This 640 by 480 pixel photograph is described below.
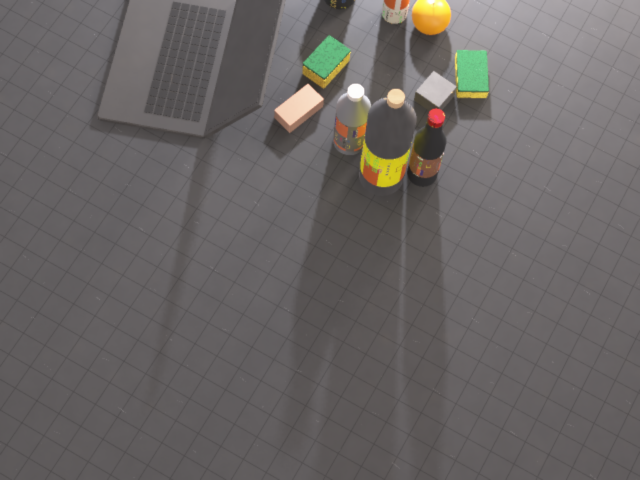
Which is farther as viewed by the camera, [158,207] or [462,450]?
[158,207]

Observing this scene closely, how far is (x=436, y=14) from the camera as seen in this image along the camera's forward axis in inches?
102.72

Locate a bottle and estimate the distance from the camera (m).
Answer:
[387, 144], 2.325 m

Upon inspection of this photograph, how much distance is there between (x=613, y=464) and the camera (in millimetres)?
2326

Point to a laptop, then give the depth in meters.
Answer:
[191, 64], 2.606 meters

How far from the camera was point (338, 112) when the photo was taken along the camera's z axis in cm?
243.4

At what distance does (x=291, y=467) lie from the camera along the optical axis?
2.301 meters

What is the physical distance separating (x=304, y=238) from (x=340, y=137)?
0.683 ft

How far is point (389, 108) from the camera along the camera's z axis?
2268mm

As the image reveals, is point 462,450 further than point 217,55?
No

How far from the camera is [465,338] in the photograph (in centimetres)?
241.0

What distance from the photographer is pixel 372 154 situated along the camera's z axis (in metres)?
2.385

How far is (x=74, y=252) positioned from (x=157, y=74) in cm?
40.8

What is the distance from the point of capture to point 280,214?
249.6 cm

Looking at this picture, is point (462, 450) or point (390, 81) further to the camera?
point (390, 81)

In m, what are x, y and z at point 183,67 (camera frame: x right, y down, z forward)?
(-0.274, -0.347, 2.603)

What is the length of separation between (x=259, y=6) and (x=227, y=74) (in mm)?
148

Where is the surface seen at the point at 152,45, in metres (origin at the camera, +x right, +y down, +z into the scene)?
(-0.339, -0.393, 2.621)

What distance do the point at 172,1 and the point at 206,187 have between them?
425 millimetres
